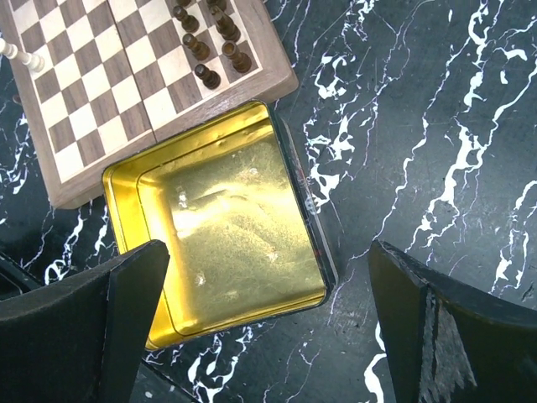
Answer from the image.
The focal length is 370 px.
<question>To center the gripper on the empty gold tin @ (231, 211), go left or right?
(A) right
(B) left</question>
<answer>B</answer>
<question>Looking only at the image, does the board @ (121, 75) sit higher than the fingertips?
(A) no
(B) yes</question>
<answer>B</answer>
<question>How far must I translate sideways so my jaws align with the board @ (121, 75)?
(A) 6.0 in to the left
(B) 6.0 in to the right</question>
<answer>A</answer>
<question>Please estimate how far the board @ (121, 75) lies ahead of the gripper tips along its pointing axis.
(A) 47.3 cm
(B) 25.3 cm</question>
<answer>B</answer>
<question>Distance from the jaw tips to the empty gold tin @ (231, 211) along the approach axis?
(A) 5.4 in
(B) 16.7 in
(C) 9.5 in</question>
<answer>A</answer>
